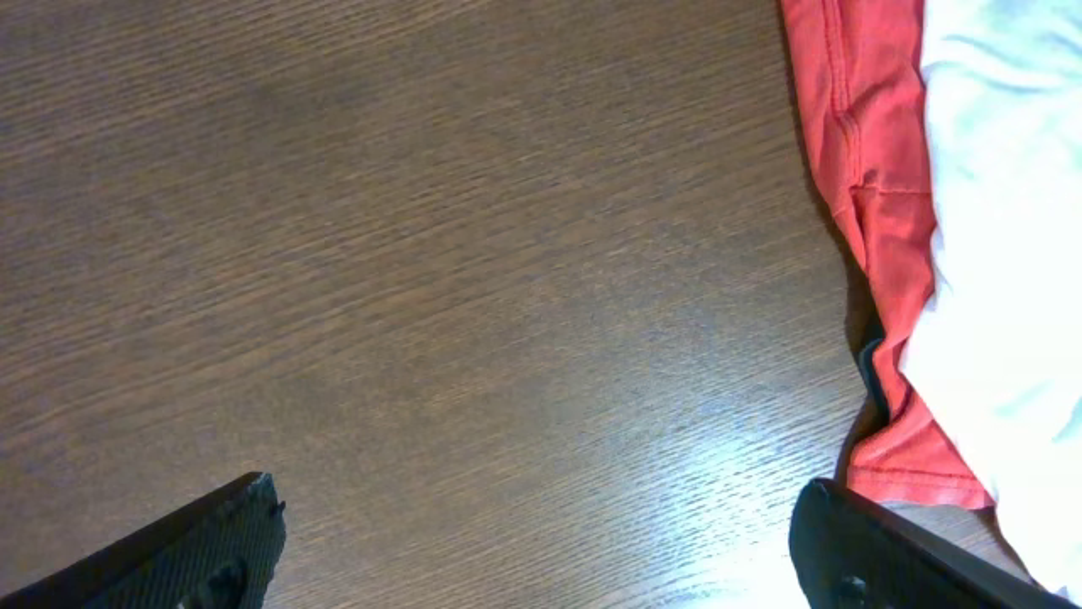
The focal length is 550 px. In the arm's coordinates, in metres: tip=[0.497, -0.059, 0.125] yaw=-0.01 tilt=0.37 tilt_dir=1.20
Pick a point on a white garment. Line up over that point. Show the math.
White garment: pixel (993, 349)
Spot straight below the gripper: (493, 362)
Offset right in the image ≈ 0.211 m
Offset up in the image ≈ 0.005 m
Image right, in the arm's axes = (cos(yaw), sin(yaw)) = (cos(-0.01), sin(-0.01)) = (1.000, -0.010)
Image up, in the arm's axes = (-sin(yaw), cos(yaw)) = (0.010, 1.000)
Move = offset right * image right + offset up * image up = 0.211 * (1.000, -0.010) + 0.005 * (0.010, 1.000) = (0.211, 0.003) m
New position = tip + move = (0.497, -0.059) + (0.211, 0.003) = (0.708, -0.056) m
Length of the move = sqrt(0.211^2 + 0.003^2) = 0.211 m
Lined up already (within 0.02 m)? 0.211 >= 0.02, so no
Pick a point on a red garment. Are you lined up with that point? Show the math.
Red garment: pixel (854, 36)
Spot straight below the gripper: (493, 362)
Offset right in the image ≈ 0.148 m
Offset up in the image ≈ 0.134 m
Image right, in the arm's axes = (cos(yaw), sin(yaw)) = (cos(-0.01), sin(-0.01)) = (1.000, -0.010)
Image up, in the arm's axes = (-sin(yaw), cos(yaw)) = (0.010, 1.000)
Move = offset right * image right + offset up * image up = 0.148 * (1.000, -0.010) + 0.134 * (0.010, 1.000) = (0.149, 0.133) m
New position = tip + move = (0.497, -0.059) + (0.149, 0.133) = (0.646, 0.074) m
Length of the move = sqrt(0.149^2 + 0.133^2) = 0.200 m
Lined up (within 0.02 m)? 0.200 >= 0.02, so no
